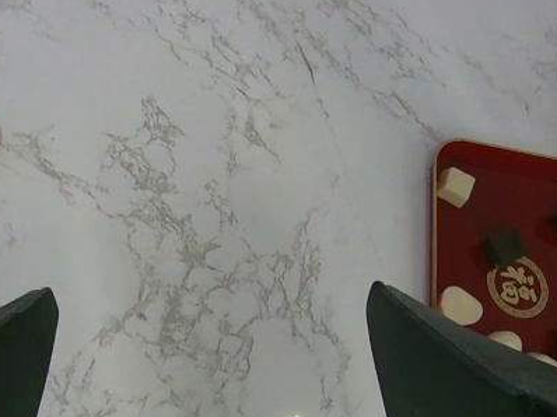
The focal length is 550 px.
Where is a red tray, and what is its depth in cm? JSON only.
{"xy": [522, 188], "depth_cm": 49.5}
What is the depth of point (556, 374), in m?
0.086
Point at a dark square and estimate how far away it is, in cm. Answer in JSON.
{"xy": [504, 248], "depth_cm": 45.0}
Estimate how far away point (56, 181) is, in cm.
44.0
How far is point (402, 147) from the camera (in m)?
0.494
